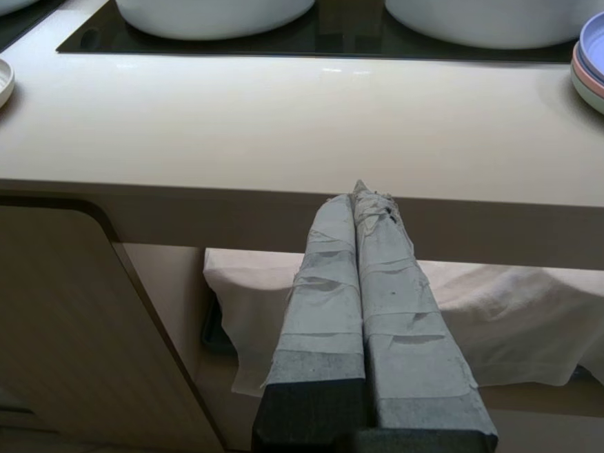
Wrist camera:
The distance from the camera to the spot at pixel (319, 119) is 490mm.
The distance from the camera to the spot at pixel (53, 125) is 504mm.
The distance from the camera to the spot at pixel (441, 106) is 500mm.
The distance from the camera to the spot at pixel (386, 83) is 539mm.
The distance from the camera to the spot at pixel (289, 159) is 442mm.
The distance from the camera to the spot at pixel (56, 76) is 588mm.
